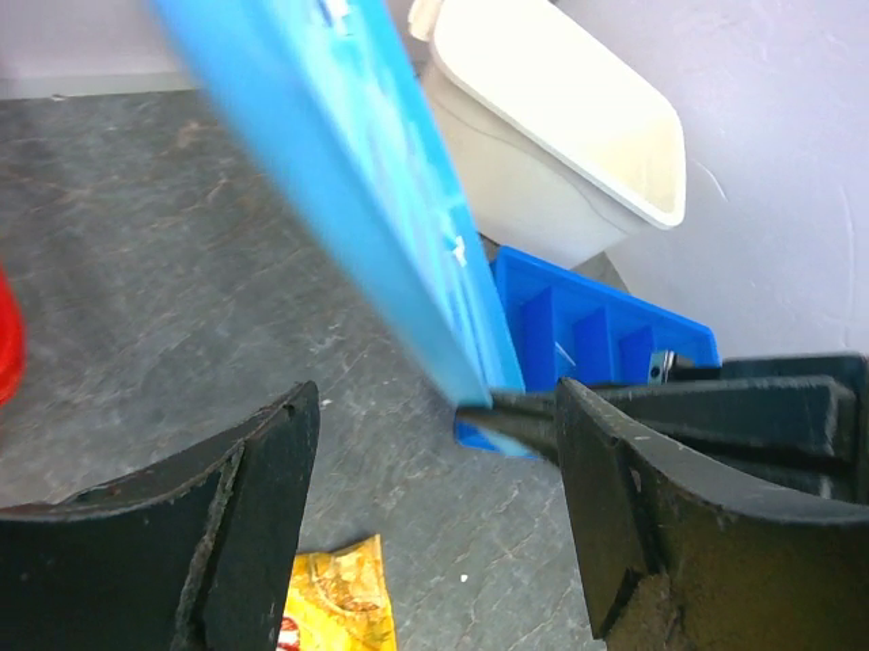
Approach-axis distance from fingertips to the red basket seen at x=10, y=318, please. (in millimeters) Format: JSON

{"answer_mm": 39}

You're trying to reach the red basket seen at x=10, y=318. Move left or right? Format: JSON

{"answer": "left"}

